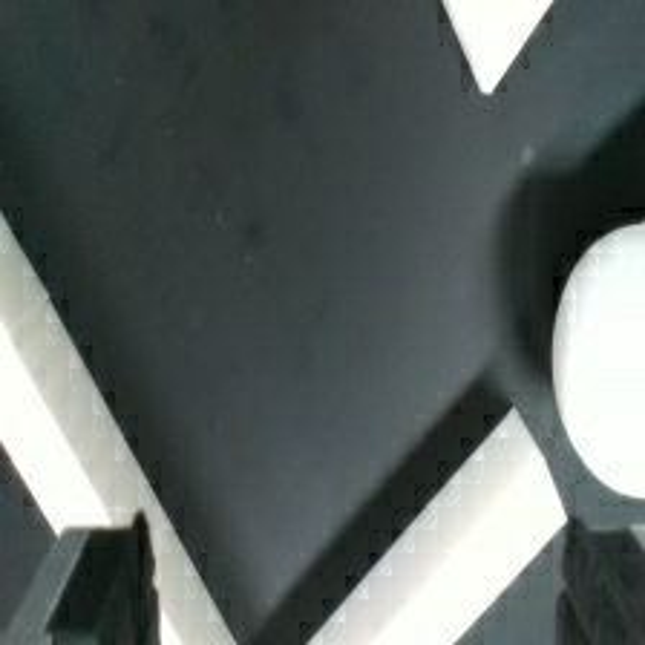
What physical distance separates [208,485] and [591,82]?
7.95 inches

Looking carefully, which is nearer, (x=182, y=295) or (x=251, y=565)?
(x=182, y=295)

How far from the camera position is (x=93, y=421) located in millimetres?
206

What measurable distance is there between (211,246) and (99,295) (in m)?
0.053

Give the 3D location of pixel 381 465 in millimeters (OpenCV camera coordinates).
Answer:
(27, 41, 224)

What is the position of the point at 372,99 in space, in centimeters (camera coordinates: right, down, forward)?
(2.0, -5.3, 19.5)

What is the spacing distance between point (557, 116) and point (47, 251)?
8.89 inches

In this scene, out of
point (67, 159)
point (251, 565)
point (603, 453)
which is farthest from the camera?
point (251, 565)

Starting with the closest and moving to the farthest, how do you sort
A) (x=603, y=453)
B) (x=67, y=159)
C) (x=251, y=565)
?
1. (x=603, y=453)
2. (x=67, y=159)
3. (x=251, y=565)

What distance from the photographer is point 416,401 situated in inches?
8.61

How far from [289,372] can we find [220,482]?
0.153ft

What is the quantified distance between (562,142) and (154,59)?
0.176 meters

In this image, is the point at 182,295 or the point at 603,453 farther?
the point at 182,295

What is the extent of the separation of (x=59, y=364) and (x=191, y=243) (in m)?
0.064

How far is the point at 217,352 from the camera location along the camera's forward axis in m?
0.212

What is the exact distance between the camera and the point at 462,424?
22.1 centimetres

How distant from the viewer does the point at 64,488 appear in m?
0.194

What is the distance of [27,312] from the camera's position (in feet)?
0.635

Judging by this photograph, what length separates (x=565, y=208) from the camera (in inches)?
8.07

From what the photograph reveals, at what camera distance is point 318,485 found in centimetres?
22.4

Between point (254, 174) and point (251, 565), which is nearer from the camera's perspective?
point (254, 174)

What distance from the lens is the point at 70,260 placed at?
0.203 meters

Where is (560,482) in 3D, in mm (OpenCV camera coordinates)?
(116, 46, 228)
